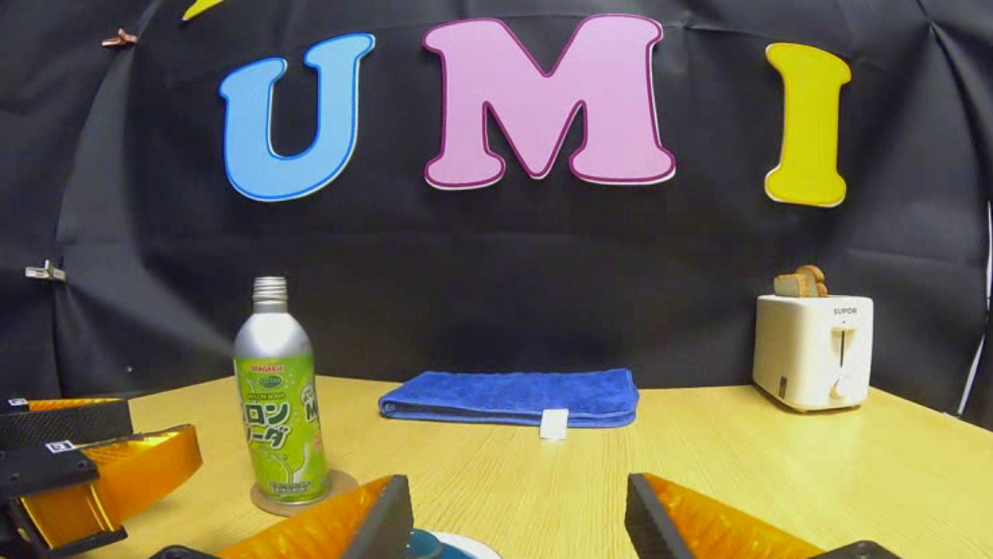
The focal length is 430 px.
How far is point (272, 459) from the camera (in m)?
0.280
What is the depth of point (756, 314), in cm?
65.8
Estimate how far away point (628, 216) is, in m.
0.652
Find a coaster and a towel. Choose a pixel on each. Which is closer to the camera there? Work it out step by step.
Coaster: at (338, 481), depth ≈ 34.4 cm
Towel: at (458, 398), depth ≈ 60.5 cm
Compare the depths: 34.4 < 60.5
Closer to the camera: coaster
